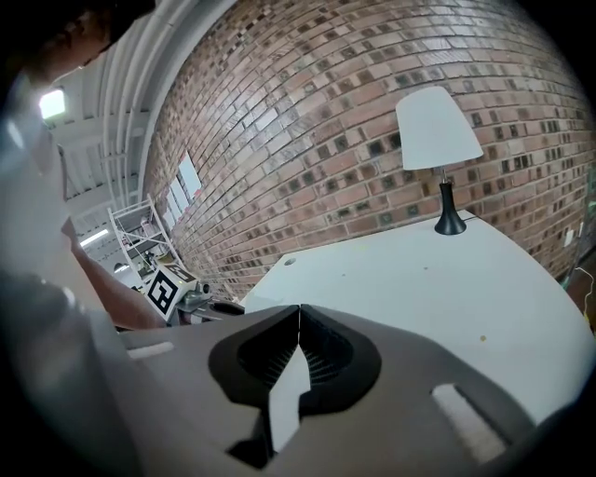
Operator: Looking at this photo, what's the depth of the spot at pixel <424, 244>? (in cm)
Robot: 31.0 centimetres
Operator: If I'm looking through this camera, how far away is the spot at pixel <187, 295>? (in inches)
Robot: 7.2 inches
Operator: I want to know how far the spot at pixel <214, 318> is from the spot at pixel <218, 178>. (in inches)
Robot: 31.2 inches
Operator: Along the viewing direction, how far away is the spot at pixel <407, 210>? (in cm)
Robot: 42.3 centimetres
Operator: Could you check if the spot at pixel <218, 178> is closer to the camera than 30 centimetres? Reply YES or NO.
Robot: NO
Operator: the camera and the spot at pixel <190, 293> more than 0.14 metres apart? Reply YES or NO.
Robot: YES
